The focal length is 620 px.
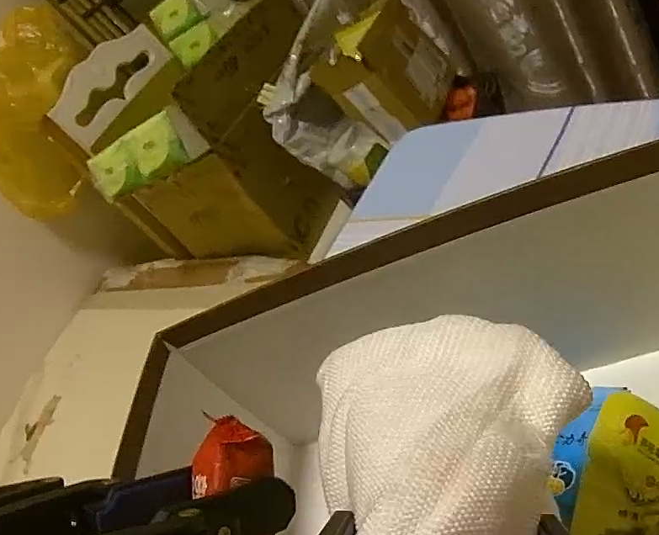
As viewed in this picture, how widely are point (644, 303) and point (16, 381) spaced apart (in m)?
1.596

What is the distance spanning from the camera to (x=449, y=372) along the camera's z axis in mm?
140

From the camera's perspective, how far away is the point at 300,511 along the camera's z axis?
330 mm

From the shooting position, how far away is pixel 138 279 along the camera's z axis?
4.756ft

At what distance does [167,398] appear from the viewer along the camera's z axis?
11.54 inches

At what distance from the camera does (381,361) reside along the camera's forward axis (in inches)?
6.04

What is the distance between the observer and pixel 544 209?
0.220 meters

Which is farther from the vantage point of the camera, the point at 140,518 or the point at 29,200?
the point at 29,200

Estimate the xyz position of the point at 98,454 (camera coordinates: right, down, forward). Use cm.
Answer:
(-43.8, 32.4, 107.6)

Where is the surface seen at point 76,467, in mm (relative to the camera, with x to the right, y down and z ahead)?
(-500, 357, 1099)

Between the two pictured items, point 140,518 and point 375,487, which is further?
point 140,518

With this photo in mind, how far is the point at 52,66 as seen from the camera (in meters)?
1.270

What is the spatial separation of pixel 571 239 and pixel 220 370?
0.599 feet

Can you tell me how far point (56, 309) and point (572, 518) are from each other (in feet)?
5.181

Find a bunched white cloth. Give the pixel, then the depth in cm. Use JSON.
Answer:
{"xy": [447, 444], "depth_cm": 12.2}

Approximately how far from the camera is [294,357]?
0.301 meters

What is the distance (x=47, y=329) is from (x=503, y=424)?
1629 mm

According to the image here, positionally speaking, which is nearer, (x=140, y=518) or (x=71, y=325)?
(x=140, y=518)

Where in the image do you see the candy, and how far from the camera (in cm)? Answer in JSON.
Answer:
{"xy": [228, 457], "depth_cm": 20.5}
